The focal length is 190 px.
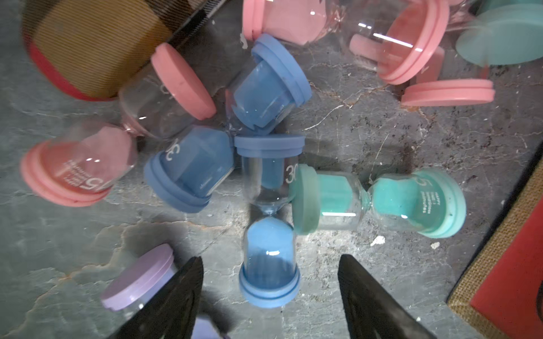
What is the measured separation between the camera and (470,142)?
0.495ft

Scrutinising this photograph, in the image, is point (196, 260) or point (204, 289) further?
point (204, 289)

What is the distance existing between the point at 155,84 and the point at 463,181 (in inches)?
9.23

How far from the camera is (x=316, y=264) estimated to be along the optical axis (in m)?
0.16

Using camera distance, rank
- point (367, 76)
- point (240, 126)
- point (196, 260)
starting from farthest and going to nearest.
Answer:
point (367, 76), point (240, 126), point (196, 260)

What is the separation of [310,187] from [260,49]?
3.04 inches

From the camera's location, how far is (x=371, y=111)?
0.469 feet

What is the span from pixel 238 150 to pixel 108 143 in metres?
0.08

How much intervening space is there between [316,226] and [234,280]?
9.4 centimetres

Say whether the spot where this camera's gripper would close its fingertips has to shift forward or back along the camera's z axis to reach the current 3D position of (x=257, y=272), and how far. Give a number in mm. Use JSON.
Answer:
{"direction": "forward", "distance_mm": 31}

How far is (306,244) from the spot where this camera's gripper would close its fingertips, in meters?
0.07

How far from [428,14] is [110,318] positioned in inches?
11.90

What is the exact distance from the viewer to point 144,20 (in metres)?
0.10

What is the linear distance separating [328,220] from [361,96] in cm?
8.8

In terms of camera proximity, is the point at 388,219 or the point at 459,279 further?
the point at 459,279

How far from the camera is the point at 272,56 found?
9.8 cm

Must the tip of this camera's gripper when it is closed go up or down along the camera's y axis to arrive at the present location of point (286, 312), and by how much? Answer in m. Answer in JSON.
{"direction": "down", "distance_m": 0.075}

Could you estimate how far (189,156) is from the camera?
10.9 cm

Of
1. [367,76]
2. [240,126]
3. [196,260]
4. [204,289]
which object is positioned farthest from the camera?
[204,289]

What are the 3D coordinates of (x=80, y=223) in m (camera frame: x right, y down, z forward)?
(-0.148, 0.045, 0.147)

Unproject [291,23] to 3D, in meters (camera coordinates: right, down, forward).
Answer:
(0.012, -0.074, 0.108)

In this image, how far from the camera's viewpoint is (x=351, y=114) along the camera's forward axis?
143mm

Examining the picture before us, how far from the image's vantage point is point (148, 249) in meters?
0.15

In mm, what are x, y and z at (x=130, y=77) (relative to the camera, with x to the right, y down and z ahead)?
(-79, -45, 106)

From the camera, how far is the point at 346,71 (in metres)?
0.14

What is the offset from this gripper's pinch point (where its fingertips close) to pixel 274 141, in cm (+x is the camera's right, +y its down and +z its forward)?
(0.2, -6.2, 1.1)

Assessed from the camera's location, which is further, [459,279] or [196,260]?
[459,279]
